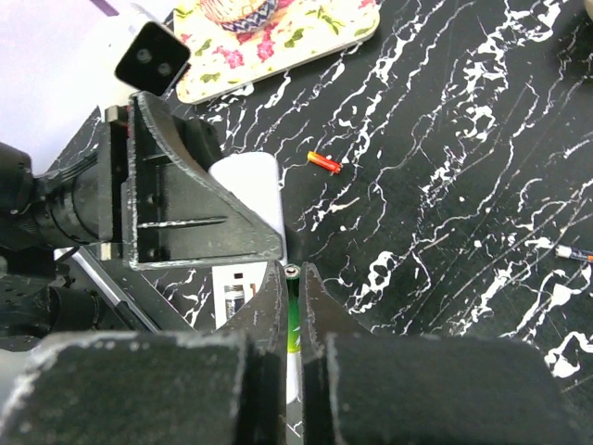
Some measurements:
Q: What's the camera-distance offset of pixel (x=44, y=127) beyond pixel (x=536, y=77), in millimeters?
A: My estimate is 198 millimeters.
Q: What's the distance from my viewpoint to pixel (x=527, y=111), in millimeters?
A: I'd estimate 374 millimeters.
Q: Please determine whether pixel (x=550, y=26) is closer to the camera than pixel (x=250, y=197). True or false?
A: False.
